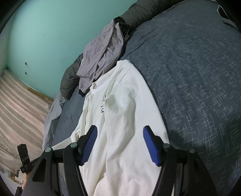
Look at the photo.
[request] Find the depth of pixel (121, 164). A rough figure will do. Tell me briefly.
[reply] 7 inches or so.
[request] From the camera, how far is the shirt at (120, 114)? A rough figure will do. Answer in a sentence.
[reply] Its depth is about 9 inches.
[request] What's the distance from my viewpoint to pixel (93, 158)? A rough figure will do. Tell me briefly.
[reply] Depth: 9 inches.
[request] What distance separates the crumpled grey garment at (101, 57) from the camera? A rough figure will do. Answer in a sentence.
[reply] I'd estimate 20 inches.
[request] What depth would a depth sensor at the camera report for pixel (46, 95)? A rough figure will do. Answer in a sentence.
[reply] It's about 65 inches away.
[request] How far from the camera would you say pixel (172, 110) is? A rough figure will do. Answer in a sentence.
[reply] I'd estimate 6 inches.
